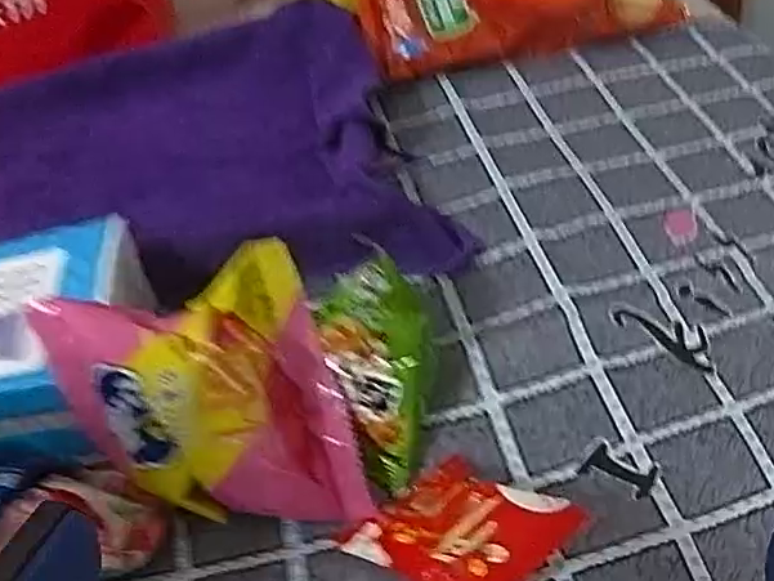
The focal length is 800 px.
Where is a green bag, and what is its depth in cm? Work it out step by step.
Position in the image: (379, 357)
Edges: (342, 391), (440, 357)
Size in the image = √((440 − 342)² + (391 − 357)²) = 104 px
True size ≈ 3.8 cm
Depth = focal length × true size / size in the image = 800 × 3.8 / 104 = 29.2 cm
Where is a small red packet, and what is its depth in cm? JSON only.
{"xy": [469, 537], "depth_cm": 23.2}
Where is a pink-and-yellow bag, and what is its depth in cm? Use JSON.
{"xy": [211, 409], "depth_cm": 24.2}
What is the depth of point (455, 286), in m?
0.347
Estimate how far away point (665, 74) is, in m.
0.453
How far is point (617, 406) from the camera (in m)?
0.293
